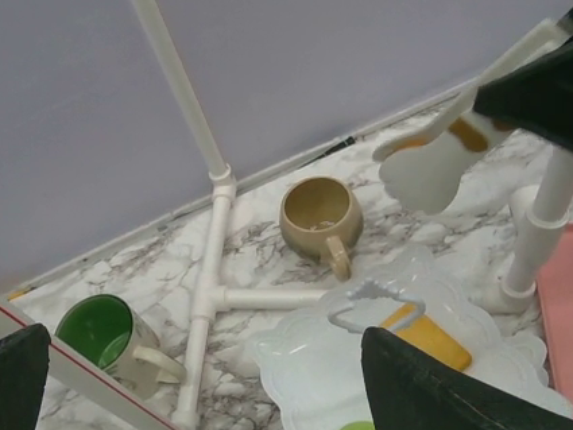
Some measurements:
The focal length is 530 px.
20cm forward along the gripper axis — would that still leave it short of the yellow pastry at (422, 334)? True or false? False
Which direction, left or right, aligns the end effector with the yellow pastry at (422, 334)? I'm going with right.
